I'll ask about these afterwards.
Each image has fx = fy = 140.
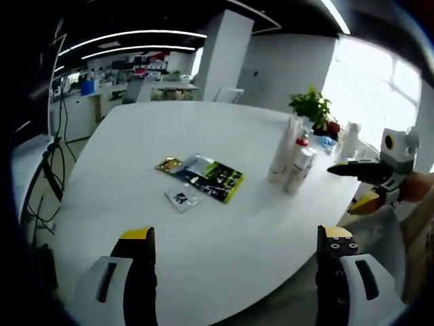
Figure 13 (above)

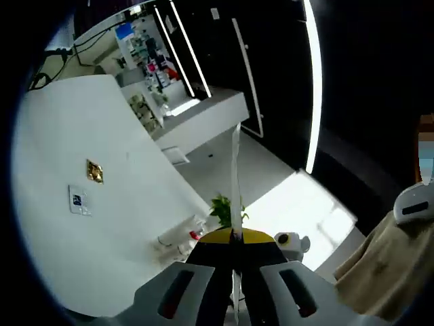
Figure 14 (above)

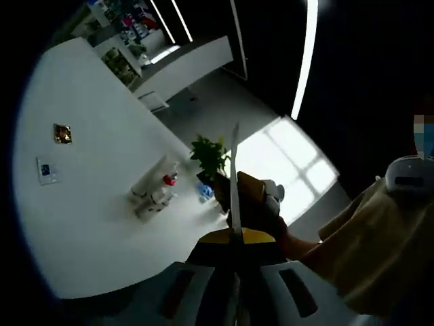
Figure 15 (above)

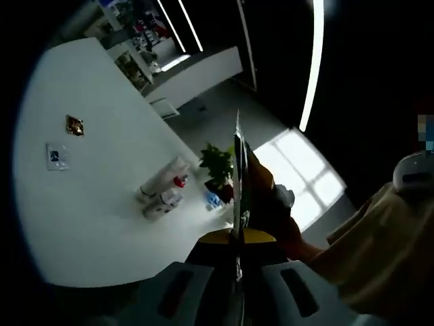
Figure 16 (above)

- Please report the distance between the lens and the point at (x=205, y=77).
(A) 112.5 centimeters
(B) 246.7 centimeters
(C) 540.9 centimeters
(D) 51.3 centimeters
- (B) 246.7 centimeters
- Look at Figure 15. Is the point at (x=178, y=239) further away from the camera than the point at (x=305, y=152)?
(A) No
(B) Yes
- (A) No
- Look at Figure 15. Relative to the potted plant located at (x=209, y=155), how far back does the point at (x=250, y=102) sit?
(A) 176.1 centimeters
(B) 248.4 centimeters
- (A) 176.1 centimeters
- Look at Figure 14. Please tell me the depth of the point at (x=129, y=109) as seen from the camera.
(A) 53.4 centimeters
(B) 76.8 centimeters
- (B) 76.8 centimeters
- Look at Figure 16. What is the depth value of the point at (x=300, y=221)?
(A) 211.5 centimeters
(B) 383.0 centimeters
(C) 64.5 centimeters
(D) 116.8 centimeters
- (A) 211.5 centimeters
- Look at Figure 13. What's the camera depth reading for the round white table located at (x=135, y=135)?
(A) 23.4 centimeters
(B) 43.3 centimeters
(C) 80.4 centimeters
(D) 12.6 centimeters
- (B) 43.3 centimeters
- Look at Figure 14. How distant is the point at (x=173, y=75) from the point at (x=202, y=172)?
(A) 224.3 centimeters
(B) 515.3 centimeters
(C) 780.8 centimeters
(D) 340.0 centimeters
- (B) 515.3 centimeters
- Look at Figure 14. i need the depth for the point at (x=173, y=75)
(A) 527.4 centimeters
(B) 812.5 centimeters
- (A) 527.4 centimeters
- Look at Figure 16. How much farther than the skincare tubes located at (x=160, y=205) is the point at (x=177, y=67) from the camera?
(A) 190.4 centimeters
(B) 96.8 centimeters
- (A) 190.4 centimeters
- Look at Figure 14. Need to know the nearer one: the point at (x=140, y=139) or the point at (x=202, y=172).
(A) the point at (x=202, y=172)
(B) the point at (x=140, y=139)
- (B) the point at (x=140, y=139)
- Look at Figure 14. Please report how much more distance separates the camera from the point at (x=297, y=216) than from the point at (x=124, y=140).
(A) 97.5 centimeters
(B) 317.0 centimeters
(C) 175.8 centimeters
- (C) 175.8 centimeters
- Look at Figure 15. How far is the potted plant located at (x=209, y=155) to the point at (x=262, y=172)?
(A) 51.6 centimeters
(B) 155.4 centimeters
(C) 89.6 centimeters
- (B) 155.4 centimeters
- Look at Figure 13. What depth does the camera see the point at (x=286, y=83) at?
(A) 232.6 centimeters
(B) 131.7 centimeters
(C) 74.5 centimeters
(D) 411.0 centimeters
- (A) 232.6 centimeters
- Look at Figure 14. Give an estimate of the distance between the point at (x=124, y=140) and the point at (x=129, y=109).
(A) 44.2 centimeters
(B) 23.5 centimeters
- (A) 44.2 centimeters
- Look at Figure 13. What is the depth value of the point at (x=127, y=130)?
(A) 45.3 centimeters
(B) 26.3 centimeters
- (A) 45.3 centimeters
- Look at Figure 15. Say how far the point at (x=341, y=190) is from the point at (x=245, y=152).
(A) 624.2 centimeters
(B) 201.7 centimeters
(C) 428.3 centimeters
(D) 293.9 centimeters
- (B) 201.7 centimeters
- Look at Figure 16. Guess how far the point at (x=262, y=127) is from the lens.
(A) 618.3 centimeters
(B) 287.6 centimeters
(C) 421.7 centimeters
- (B) 287.6 centimeters
